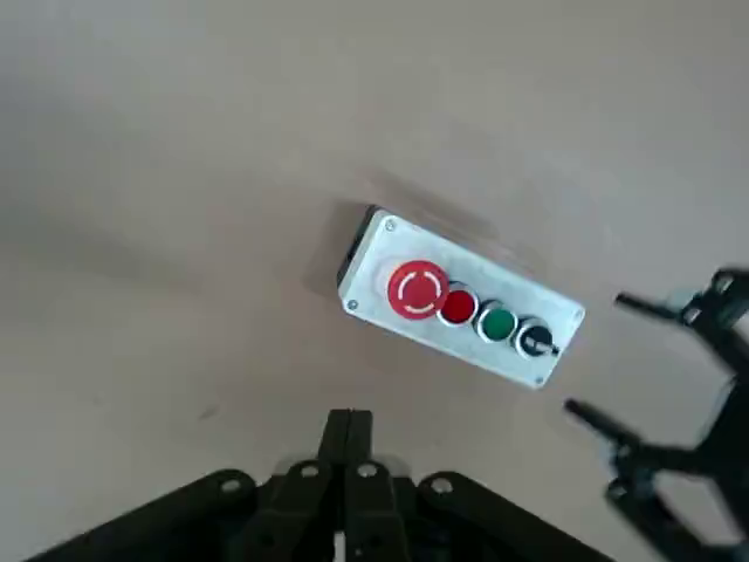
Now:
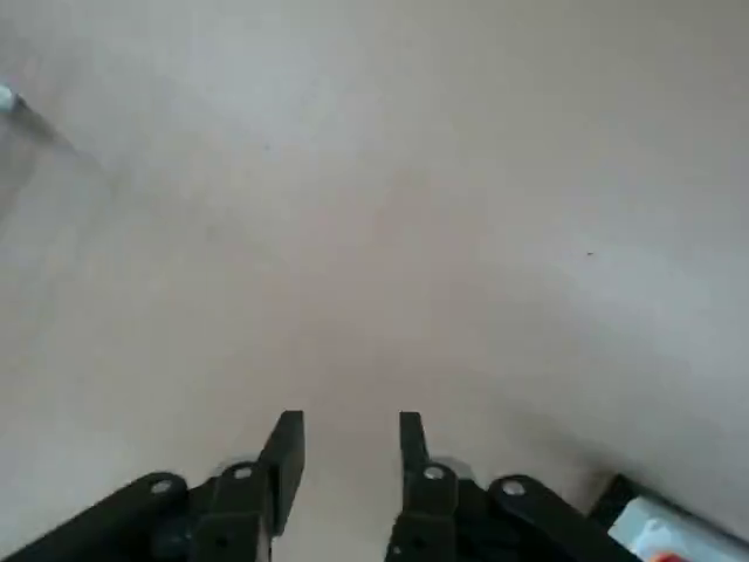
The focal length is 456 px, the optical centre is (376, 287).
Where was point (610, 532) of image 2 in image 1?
[351, 263]
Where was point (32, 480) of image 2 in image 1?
out of view
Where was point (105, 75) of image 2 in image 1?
out of view
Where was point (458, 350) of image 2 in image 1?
[116, 16]
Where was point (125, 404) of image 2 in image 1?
out of view
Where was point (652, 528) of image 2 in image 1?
[386, 226]
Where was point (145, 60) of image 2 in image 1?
out of view
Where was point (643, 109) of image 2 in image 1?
out of view
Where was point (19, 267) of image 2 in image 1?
out of view
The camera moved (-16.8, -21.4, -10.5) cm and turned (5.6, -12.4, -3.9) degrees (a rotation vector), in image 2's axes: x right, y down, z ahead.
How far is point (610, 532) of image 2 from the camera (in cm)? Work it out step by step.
In image 1: (351, 263)
Lens distortion: small
Without the rotation = (351, 263) rotated by (-5.6, 12.4, 3.9) degrees = (451, 309)
Shift in y = 309 - 532 = -223 px
Pixels from centre = 309 - 287 = 22 px
Depth = (focal length · move down - pixels from centre · move ahead) / shift = (456 · (-21.4) - 22 · (-10.5)) / (-223) = (-9758.4 - (-231)) / (-223) = -9527.4 / (-223) = 42.7 cm
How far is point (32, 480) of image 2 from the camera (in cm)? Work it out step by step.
In image 1: out of view, so can't triangulate
Estimated depth ≈ 49.8 cm
